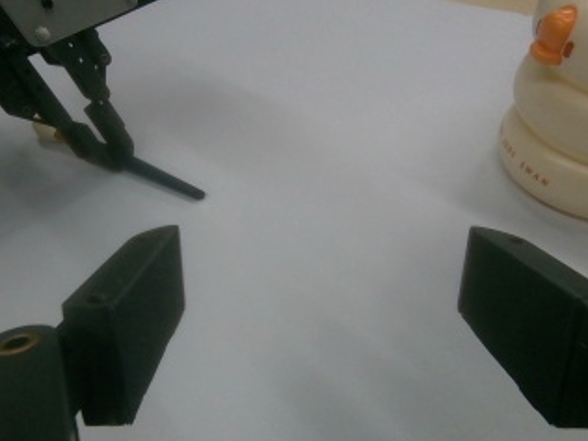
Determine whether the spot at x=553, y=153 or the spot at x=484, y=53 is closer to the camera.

the spot at x=553, y=153

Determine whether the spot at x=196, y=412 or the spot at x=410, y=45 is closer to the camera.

the spot at x=196, y=412

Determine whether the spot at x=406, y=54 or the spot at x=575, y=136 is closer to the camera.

the spot at x=575, y=136

